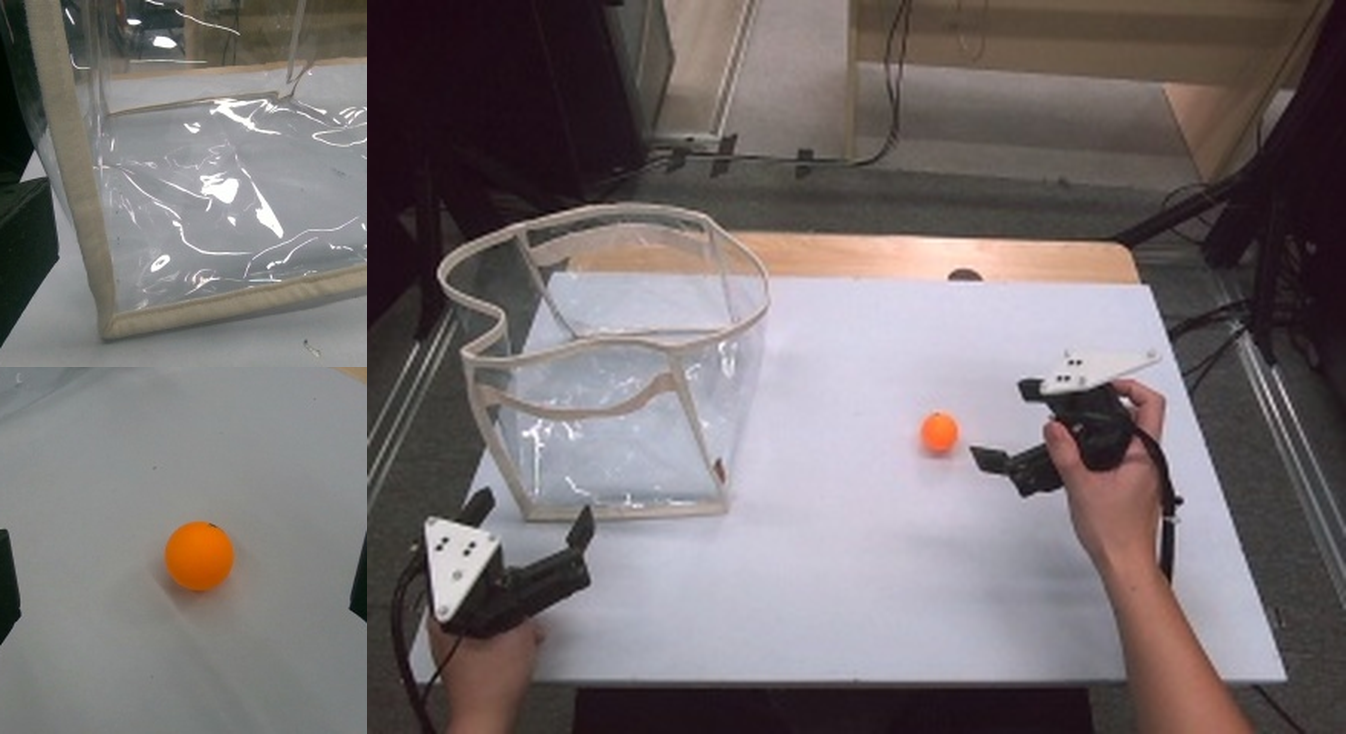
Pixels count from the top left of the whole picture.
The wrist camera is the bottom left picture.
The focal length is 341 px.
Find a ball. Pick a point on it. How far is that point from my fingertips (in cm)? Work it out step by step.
Where the fingertips would meet: pixel (187, 566), depth: about 11.2 cm
Ball: pixel (200, 553), depth: about 18.6 cm
Ahead = object depth - fingertip depth = 18.6 - 11.2 = 7.4 cm
Right of the fingertips: about 1.3 cm
Down from the fingertips: about -0.3 cm
Straight-line distance = sqrt(ahead^2 + right^2 + down^2) = sqrt(7.4^2 + 1.3^2 + (-0.3)^2) = 7.5 cm
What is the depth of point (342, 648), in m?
0.188
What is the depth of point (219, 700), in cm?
17.7
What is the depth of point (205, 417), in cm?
29.7
